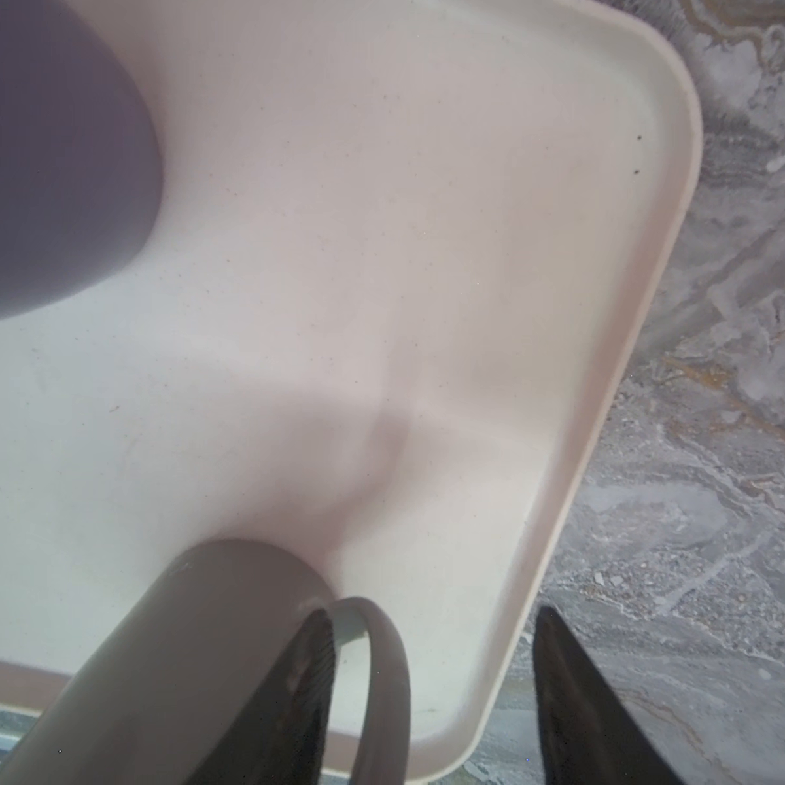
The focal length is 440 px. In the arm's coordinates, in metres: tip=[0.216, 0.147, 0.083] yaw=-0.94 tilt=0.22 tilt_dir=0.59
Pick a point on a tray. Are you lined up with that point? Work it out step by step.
Tray: at (333, 380)
Where the gripper would land: (424, 478)
Error right in the image ≈ -0.031 m
Error up in the image ≈ 0.035 m
Image right, in the arm's axes = (cos(yaw), sin(yaw)) = (cos(-0.94), sin(-0.94)) = (0.590, -0.808)
Image up, in the arm's axes = (-sin(yaw), cos(yaw)) = (0.808, 0.590)
Move = error right × image right + error up × image up = -0.031 × (0.590, -0.808) + 0.035 × (0.808, 0.590) = (0.010, 0.046) m
Target = tip + move = (0.216, 0.147) + (0.010, 0.046) = (0.226, 0.193) m
Length of the move = √(0.010² + 0.046²) = 0.047 m
Lined up (within 0.02 m)? 0.047 ≥ 0.02, so no
